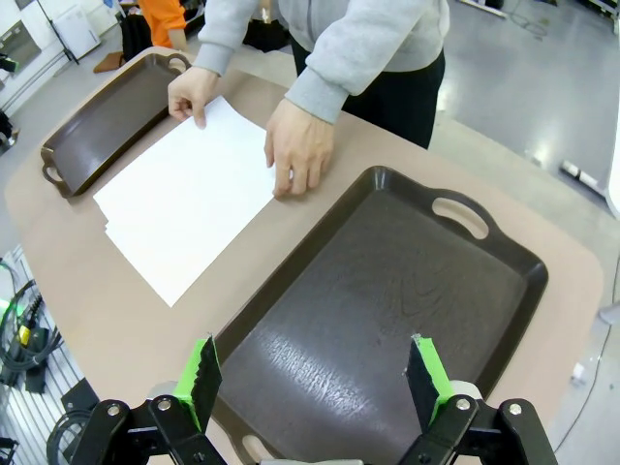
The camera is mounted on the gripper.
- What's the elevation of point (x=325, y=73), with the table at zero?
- It's 0.138 meters up.
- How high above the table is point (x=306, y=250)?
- It's 0.021 meters up.
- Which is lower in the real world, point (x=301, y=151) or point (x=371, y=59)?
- Point (x=301, y=151) is lower.
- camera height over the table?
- The camera is at 0.411 meters.
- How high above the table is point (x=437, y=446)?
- It's 0.322 meters up.
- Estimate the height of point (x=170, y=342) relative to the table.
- Its height is 0.000 meters.
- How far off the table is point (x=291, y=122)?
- Its height is 0.093 meters.
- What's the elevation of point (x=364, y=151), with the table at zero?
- Its height is 0.000 meters.
